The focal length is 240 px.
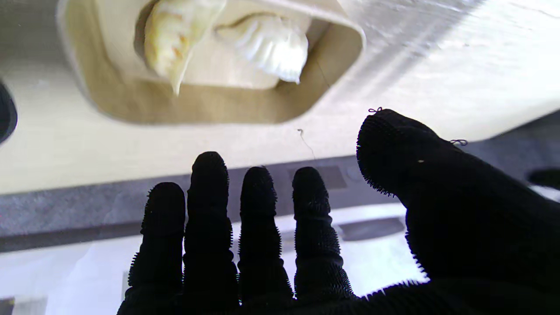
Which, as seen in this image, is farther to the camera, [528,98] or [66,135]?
[528,98]

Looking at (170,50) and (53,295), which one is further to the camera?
(53,295)

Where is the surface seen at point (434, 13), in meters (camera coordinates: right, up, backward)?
(0.139, 0.124, -0.201)

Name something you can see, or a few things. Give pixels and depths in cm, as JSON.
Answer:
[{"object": "container", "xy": [209, 105], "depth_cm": 20.2}]

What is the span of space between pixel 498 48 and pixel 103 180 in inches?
21.64

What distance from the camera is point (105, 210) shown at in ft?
1.16

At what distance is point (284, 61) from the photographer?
185 mm

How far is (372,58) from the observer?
23.9cm

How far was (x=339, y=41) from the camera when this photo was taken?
16.8 cm

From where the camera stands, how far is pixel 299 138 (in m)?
0.39

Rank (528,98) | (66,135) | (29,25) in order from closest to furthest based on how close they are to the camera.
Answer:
1. (29,25)
2. (66,135)
3. (528,98)

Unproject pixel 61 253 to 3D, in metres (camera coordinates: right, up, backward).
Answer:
(-0.279, -0.126, -0.314)

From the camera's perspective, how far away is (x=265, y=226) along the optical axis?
10.8 cm

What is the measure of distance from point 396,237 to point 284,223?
9.49 inches

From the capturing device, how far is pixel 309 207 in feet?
0.37

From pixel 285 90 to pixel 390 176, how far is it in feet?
0.60

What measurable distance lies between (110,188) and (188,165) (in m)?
0.12

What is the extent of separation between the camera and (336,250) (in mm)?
106
